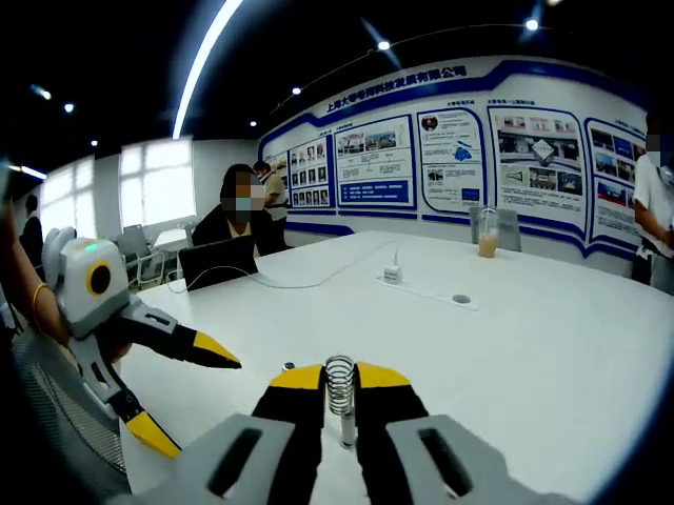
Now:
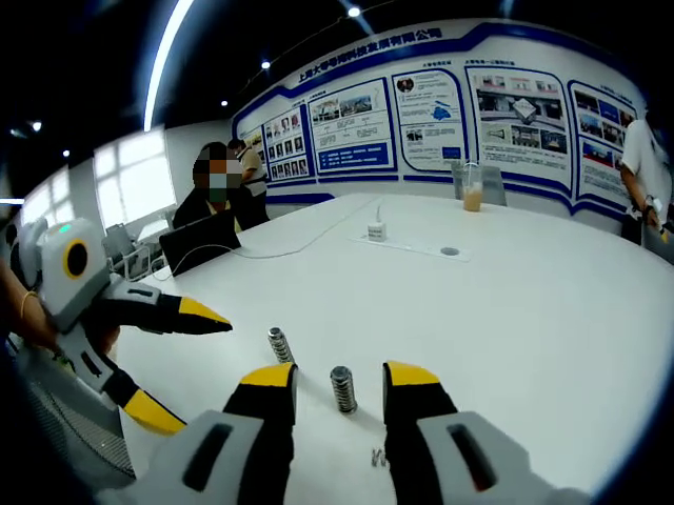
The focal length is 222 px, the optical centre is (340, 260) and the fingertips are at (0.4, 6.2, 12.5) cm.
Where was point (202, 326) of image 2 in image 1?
[213, 361]
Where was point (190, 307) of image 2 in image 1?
[204, 342]
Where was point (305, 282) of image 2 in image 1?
[320, 318]
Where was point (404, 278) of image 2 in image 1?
[416, 324]
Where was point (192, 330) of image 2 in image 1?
[203, 362]
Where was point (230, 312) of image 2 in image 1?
[243, 339]
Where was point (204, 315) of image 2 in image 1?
[217, 351]
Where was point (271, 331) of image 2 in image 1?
[285, 366]
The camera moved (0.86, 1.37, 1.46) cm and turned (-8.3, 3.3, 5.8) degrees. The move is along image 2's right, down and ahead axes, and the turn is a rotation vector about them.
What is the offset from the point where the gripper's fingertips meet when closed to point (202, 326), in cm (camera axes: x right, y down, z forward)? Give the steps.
Match in image 1: (213, 361)
Lens distortion: too large to triangulate
Depth: about 15.0 cm
Right of the camera: about -11.3 cm
Down from the camera: about 5.4 cm
Offset = (right, down, depth) - fingertips = (-11.3, 5.4, 15.0) - (0.4, 6.2, 12.5) = (-11.7, -0.8, 2.5) cm
Between the fingers? no
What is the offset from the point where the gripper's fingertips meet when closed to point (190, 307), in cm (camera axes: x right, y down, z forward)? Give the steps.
Match in image 1: (204, 342)
Lens distortion: too large to triangulate
Depth: about 14.8 cm
Right of the camera: about -12.3 cm
Down from the camera: about 3.9 cm
Offset = (right, down, depth) - fingertips = (-12.3, 3.9, 14.8) - (0.4, 6.2, 12.5) = (-12.7, -2.3, 2.3) cm
Between the fingers? no
